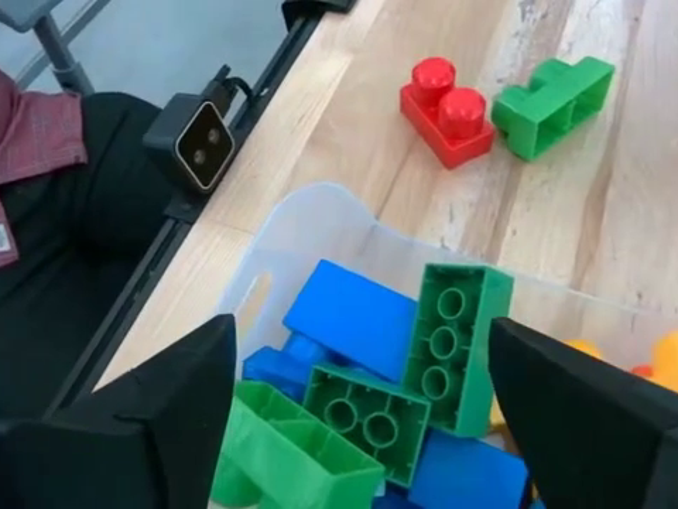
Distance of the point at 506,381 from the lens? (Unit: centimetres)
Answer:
About 9.7 centimetres
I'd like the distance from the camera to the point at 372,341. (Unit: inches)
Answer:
About 8.1 inches
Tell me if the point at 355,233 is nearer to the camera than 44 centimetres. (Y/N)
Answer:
Y
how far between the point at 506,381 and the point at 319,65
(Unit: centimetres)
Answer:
About 30.8 centimetres
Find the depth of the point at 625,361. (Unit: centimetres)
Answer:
About 22.2 centimetres
